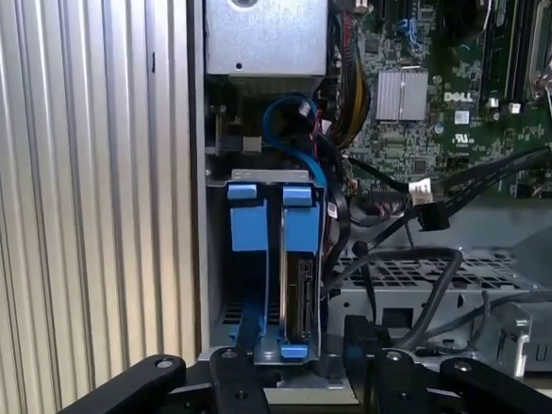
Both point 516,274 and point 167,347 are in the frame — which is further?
point 167,347

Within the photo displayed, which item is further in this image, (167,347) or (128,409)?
(167,347)

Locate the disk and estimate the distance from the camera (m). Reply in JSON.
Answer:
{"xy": [301, 301], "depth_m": 0.231}

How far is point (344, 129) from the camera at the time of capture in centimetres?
28.1

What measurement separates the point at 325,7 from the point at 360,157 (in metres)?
0.174

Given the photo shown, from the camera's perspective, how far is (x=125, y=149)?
36.5 cm

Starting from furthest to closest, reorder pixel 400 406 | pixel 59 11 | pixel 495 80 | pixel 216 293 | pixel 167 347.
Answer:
pixel 167 347 > pixel 59 11 > pixel 495 80 > pixel 216 293 > pixel 400 406

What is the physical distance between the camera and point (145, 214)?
37.4cm

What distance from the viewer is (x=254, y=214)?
217 mm

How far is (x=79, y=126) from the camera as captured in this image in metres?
0.361

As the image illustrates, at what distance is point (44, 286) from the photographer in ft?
1.275

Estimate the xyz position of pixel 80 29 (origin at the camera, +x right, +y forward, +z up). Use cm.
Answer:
(-18.3, 34.8, 16.6)

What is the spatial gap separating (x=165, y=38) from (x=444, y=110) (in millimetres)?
268

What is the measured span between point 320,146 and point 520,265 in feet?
0.695

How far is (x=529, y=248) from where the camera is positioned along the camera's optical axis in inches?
12.33

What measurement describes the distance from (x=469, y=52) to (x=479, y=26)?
7.5cm

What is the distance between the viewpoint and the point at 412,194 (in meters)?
0.238

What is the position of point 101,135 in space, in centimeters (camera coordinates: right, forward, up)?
(-17.1, 36.3, 7.0)
